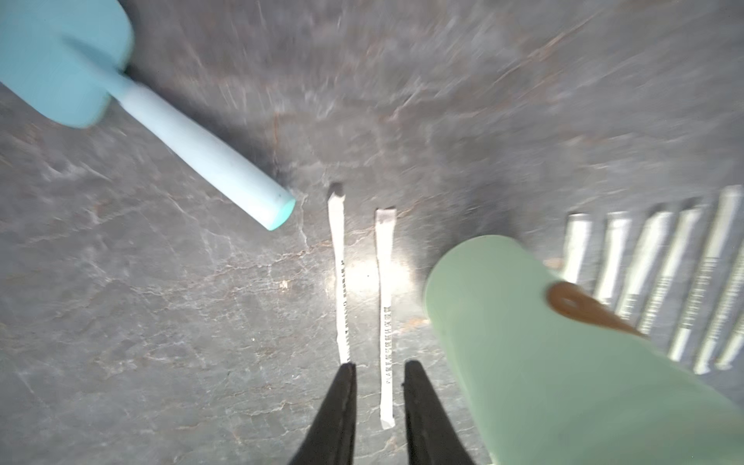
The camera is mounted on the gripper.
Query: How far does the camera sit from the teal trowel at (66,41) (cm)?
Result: Its depth is about 13.4 cm.
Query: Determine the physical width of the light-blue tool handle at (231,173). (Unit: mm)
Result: It's about 21 mm across.
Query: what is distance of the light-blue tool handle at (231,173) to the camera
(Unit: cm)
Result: It's 15.1 cm away.
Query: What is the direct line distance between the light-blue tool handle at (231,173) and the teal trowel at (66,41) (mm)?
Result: I get 98 mm.
